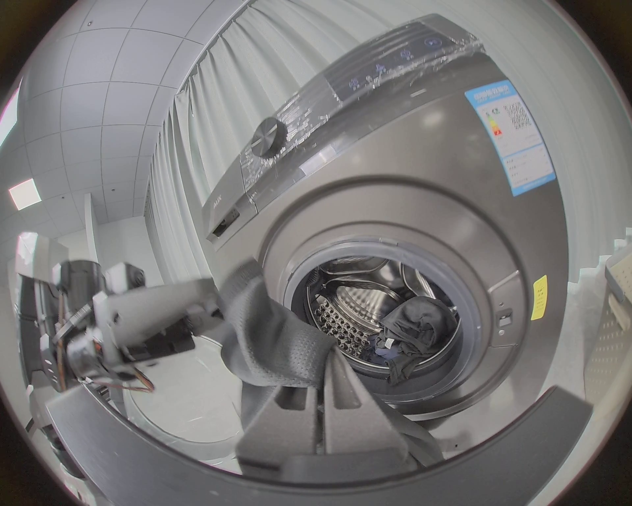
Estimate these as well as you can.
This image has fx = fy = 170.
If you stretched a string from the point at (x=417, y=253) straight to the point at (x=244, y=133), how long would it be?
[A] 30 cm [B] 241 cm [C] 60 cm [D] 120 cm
D
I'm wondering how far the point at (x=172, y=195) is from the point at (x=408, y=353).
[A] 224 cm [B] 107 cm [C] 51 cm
A
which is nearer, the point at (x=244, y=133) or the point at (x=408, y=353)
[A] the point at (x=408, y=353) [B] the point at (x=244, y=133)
A
